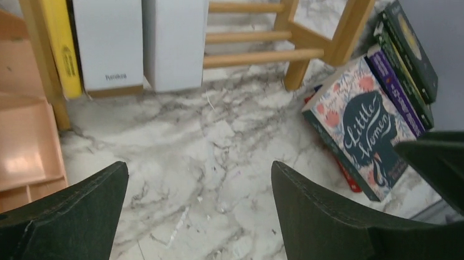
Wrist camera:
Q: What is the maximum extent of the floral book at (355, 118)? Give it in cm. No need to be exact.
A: About 20 centimetres, I think.
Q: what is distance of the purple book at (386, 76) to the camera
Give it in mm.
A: 470 millimetres or so.
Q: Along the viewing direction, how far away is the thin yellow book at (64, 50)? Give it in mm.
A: It's roughly 176 millimetres from the lens.
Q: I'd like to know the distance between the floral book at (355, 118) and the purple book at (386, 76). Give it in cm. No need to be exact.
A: It comes to 12 centimetres.
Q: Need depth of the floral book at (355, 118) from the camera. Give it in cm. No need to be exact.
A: Roughly 42 centimetres.
